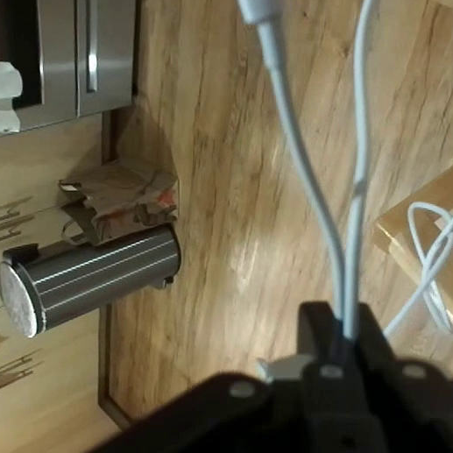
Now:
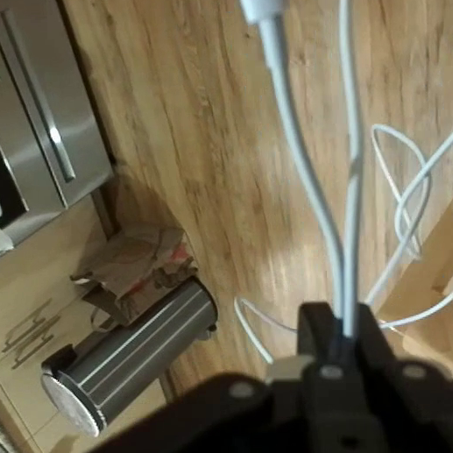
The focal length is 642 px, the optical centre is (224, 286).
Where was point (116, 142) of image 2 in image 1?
[144, 73]
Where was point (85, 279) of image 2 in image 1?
[73, 187]
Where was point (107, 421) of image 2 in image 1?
[47, 325]
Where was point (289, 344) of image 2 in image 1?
[236, 315]
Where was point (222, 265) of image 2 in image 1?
[201, 222]
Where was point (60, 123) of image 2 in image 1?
[101, 36]
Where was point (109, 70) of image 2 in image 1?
[164, 4]
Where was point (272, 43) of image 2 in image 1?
moved
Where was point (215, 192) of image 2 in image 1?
[221, 150]
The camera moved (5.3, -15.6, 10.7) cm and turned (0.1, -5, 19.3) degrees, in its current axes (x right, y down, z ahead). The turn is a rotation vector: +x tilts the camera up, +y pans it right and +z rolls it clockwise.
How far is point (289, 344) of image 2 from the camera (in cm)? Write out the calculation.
Same point in image 1: (236, 315)
Lens distortion: small
Without the rotation = (236, 315) rotated by (-0.1, 5, -19.3) degrees = (300, 301)
Parallax in y = 301 - 344 = -43 px
Pixels from centre = 301 - 286 = 15 px
Depth = (focal length * move down - pixels from centre * move ahead) / parallax = (642 * (-15.6) - 15 * 10.7) / (-43) = (-10015.2 - 160.5) / (-43) = -10175.7 / (-43) = 236.6 cm
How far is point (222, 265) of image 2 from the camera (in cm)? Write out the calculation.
Same point in image 1: (201, 222)
Lens distortion: small
Without the rotation = (201, 222) rotated by (-0.1, 5, -19.3) degrees = (236, 225)
Parallax in y = 225 - 265 = -40 px
Pixels from centre = 225 - 286 = -61 px
Depth = (focal length * move down - pixels from centre * move ahead) / parallax = (642 * (-15.6) - (-61) * 10.7) / (-40) = (-10015.2 - (-652.7)) / (-40) = -9362.5 / (-40) = 234.1 cm
